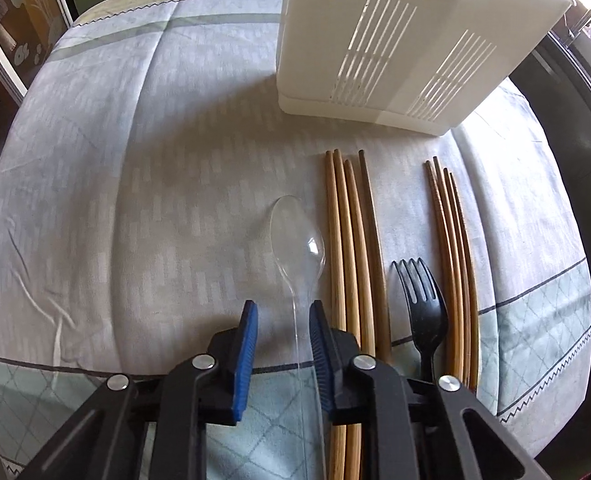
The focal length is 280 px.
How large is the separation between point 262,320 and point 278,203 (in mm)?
61

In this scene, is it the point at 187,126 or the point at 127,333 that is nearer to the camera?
the point at 127,333

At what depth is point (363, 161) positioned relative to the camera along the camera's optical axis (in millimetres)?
162

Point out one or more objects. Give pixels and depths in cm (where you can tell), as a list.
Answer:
- clear plastic spoon (298, 244)
- black plastic fork (421, 298): 14.2 cm
- white slotted utensil holder (398, 35): 10.1 cm

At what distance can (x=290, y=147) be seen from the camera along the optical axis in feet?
0.526

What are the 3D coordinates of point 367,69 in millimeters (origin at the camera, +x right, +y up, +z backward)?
(40, 91, -127)

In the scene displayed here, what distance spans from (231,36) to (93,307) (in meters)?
0.226

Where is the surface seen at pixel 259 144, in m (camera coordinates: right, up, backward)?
(-0.021, 0.056, -0.158)

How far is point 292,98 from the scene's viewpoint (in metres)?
0.153

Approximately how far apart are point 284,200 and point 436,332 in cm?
11.2

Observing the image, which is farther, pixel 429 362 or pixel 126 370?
pixel 429 362

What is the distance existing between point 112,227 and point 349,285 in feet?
0.432

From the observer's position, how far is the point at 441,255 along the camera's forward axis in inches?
6.21

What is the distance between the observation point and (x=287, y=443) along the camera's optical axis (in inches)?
4.50

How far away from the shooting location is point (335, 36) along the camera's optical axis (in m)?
0.106

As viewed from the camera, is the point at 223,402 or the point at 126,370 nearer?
the point at 223,402

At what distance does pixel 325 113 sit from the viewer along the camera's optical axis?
0.548ft

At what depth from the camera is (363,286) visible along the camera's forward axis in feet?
0.461
